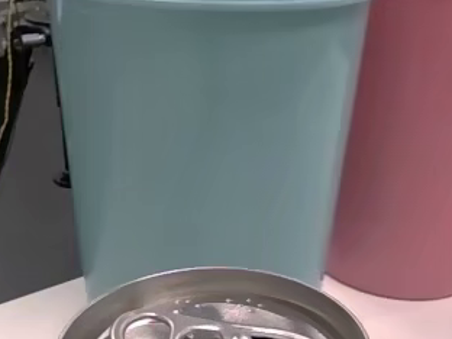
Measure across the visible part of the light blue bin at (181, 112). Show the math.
True size ≈ 13.8 cm
Edges: (65, 130), (349, 114)
Size in the image = sqrt((349 - 65)^2 + (130 - 114)^2) = 284 px
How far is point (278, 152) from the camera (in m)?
0.252
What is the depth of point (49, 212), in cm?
231.0
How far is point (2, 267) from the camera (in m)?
1.970
